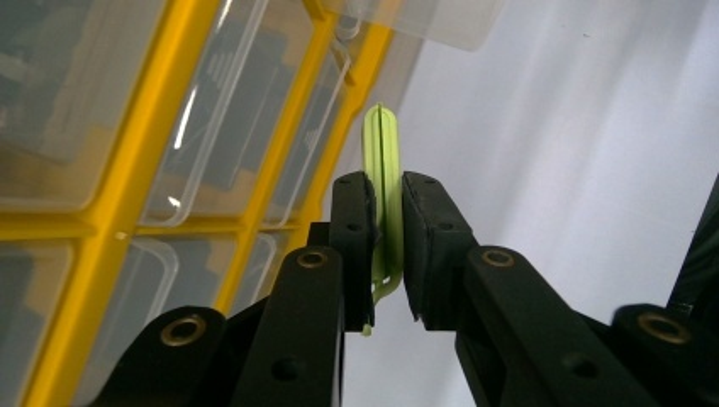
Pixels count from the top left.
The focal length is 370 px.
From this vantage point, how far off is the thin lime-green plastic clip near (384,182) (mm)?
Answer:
98 mm
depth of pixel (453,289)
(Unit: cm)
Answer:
8.1 cm
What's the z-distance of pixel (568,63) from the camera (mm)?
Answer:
293 mm
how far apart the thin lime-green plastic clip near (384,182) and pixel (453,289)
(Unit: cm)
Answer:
3.3 cm
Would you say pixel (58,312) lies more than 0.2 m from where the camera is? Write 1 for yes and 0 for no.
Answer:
0
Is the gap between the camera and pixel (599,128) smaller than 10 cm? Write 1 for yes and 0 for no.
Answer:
0
